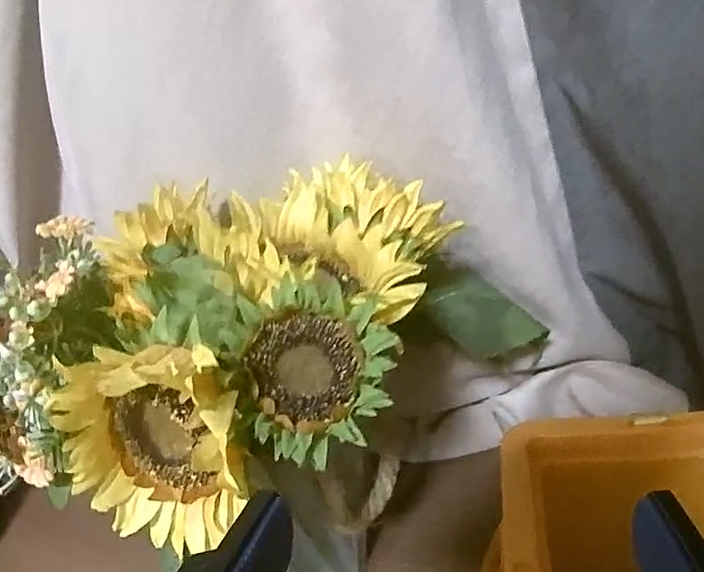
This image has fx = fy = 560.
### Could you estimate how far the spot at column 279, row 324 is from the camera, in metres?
0.215 m

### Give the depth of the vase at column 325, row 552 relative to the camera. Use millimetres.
310 mm

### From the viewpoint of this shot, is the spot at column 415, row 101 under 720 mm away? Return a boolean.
true

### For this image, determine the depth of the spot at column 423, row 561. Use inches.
14.1 in

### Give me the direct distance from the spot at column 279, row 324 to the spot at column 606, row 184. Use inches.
11.4 in

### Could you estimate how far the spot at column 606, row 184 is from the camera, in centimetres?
38.1 cm

